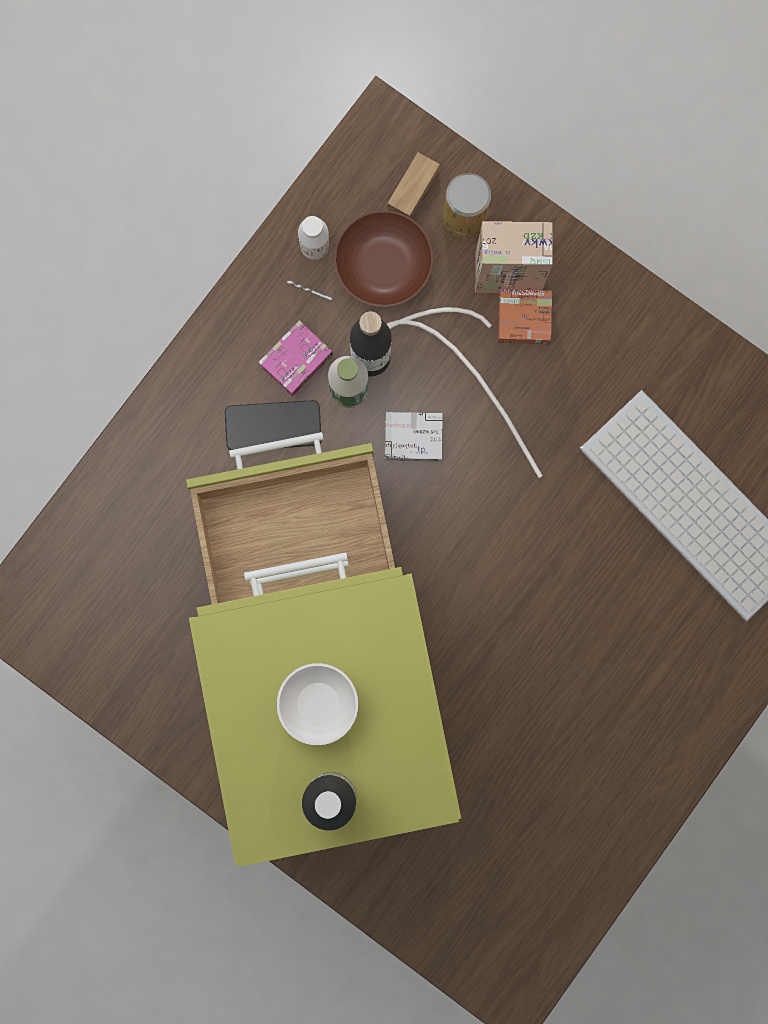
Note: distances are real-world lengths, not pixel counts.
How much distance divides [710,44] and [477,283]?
1.109 meters

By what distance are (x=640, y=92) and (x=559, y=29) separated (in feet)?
0.670

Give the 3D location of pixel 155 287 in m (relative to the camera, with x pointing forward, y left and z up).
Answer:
(3.197, 0.444, 0.436)

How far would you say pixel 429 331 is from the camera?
2.507 meters

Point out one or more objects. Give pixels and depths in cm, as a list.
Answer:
- box [413,436]: 247.0 cm

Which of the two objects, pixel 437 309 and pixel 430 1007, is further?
pixel 430 1007

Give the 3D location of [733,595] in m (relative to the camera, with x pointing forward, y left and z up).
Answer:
(2.452, -0.520, -0.124)

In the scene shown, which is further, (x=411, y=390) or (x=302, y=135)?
(x=302, y=135)

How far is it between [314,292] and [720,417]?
2.120ft

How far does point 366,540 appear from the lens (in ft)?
7.769

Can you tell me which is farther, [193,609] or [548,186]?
[548,186]

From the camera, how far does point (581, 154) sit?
3.233 metres

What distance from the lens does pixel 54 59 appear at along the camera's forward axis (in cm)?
324.9

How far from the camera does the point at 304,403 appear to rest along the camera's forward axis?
98.06 inches

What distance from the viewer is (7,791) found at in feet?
10.116

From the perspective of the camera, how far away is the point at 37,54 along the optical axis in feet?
10.662

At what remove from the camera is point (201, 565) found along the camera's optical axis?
2.470 metres

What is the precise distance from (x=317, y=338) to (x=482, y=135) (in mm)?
941
